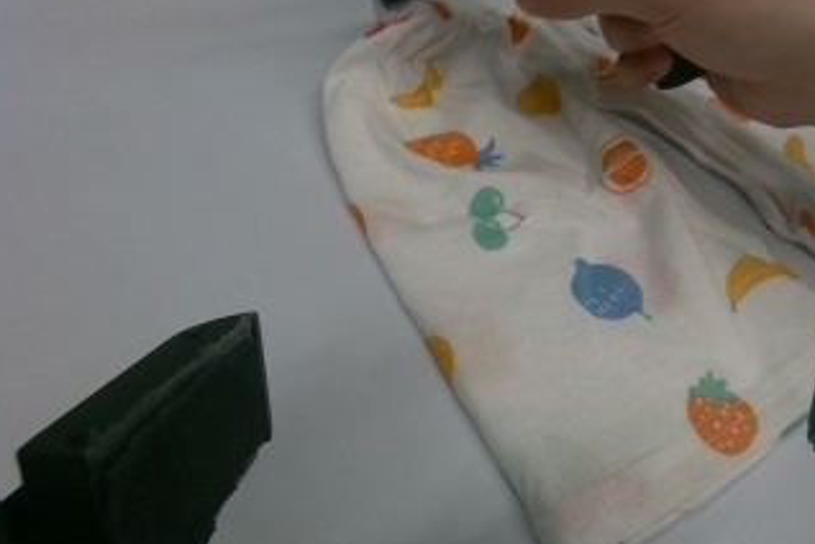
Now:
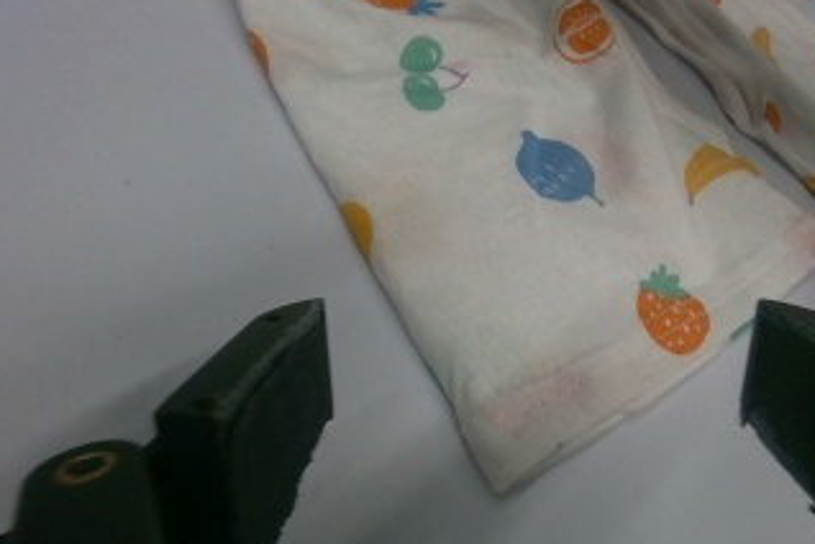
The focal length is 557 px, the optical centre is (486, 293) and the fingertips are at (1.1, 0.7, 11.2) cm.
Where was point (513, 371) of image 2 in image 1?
[577, 476]
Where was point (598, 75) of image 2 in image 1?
[640, 203]
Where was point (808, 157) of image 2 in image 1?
out of view
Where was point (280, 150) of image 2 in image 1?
[377, 296]
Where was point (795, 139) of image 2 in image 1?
out of view
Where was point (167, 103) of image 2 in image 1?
[292, 268]
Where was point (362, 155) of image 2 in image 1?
[442, 293]
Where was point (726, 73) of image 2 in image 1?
[760, 185]
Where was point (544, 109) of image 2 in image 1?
[594, 237]
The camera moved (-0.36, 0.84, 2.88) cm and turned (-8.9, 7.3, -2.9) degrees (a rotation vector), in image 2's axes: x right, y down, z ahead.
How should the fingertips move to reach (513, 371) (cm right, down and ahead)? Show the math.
Match in image 1: (577, 476)
Lens distortion: small
Without the rotation = (577, 476) rotated by (8.9, -7.3, 2.9) degrees = (496, 385)
Parallax in x = 496 - 513 = -17 px
Pixels from centre = 496 - 486 = 10 px
Depth = (focal length * move right - pixels from centre * move ahead) / parallax = (557 * (-0.36) - 10 * 2.88) / (-17) = (-200.52 - 28.8) / (-17) = -229.32 / (-17) = 13.5 cm
Right of the camera = (x - centre x) * depth / focal length = (513 - 486) * 13.5 / 557 = 0.7 cm
Down from the camera = (y - centre y) * depth / focal length = (371 - 293) * 13.5 / 557 = 1.9 cm
Offset = (right, down, depth) - fingertips = (0.7, 1.9, 13.5) - (1.1, 0.7, 11.2) = (-0.4, 1.2, 2.3) cm
Would the fingertips close on that exact spot? no
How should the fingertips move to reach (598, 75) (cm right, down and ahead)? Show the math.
Match in image 1: (640, 203)
Lens distortion: small
Without the rotation = (640, 203) rotated by (8.9, -7.3, 2.9) degrees = (576, 121)
Parallax in y = 121 - 75 = 46 px
Pixels from centre = 121 - 293 = -172 px
Depth = (focal length * move down - pixels from centre * move ahead) / parallax = (557 * 0.84 - (-172) * 2.88) / 46 = (467.88 - (-495.36)) / 46 = 963.24 / 46 = 20.9 cm
Right of the camera = (x - centre x) * depth / focal length = (598 - 486) * 20.9 / 557 = 4.2 cm
Down from the camera = (y - centre y) * depth / focal length = (75 - 293) * 20.9 / 557 = -8.2 cm
Offset = (right, down, depth) - fingertips = (4.2, -8.2, 20.9) - (1.1, 0.7, 11.2) = (3.1, -8.9, 9.7) cm
Would the fingertips close on that exact spot? no
